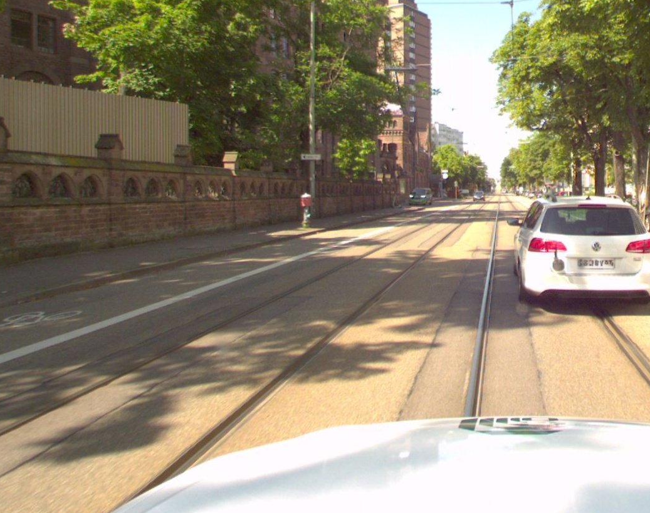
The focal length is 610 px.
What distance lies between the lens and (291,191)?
30429 mm

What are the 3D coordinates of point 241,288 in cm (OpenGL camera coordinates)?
(-115, -46, -1037)

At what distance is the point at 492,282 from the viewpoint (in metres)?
9.55

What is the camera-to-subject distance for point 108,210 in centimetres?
1720

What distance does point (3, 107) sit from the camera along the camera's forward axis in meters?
19.6

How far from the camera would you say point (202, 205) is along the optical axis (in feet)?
71.4

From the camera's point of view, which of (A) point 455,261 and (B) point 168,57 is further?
(B) point 168,57

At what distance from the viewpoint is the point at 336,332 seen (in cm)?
678

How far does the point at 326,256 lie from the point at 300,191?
54.3ft

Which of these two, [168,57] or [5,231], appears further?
[168,57]

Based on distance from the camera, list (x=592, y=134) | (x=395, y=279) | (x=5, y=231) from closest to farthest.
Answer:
(x=395, y=279)
(x=5, y=231)
(x=592, y=134)

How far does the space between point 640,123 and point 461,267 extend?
610 inches

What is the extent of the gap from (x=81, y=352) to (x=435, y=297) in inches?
163

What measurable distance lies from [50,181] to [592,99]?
2401 centimetres

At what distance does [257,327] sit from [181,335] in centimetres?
75

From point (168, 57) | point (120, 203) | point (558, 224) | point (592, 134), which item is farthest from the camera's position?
point (592, 134)

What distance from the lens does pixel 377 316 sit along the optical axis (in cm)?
750

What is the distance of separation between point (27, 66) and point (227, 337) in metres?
40.3

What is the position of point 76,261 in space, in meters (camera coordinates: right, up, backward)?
(-4.83, 0.00, -14.75)

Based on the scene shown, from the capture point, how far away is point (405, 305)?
8.10 meters

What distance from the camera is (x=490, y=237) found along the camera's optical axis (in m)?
18.3

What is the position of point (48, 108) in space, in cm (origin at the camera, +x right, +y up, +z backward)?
(-763, 441, -2044)
